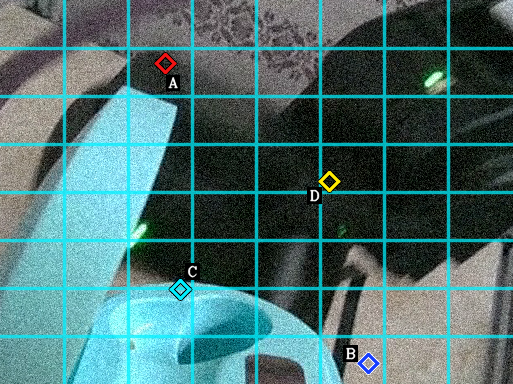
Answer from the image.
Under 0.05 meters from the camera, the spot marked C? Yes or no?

no

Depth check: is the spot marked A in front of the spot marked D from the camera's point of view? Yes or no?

yes

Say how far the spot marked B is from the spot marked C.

approx. 0.498 meters

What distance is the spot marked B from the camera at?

approx. 0.570 meters

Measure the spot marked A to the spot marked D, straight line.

approx. 0.073 meters

